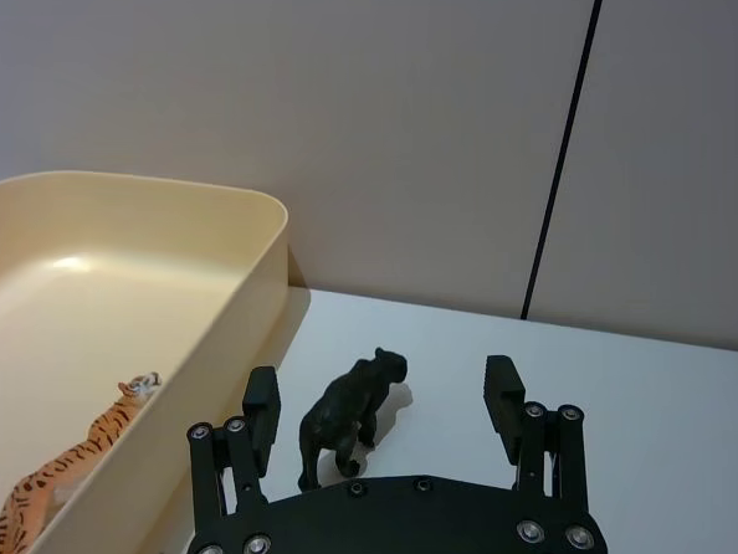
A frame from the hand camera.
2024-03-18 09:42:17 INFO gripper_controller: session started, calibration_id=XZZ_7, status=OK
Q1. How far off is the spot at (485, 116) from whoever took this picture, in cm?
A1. 33

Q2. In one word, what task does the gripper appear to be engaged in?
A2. Grasping

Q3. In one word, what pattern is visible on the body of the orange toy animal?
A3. Stripes

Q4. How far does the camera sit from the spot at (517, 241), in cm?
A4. 37

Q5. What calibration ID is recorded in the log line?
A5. The recorded calibration ID is XZZ_7.

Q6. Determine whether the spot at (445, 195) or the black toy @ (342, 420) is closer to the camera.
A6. black toy @ (342, 420)

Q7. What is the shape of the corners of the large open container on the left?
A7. The corners of the container are rounded.

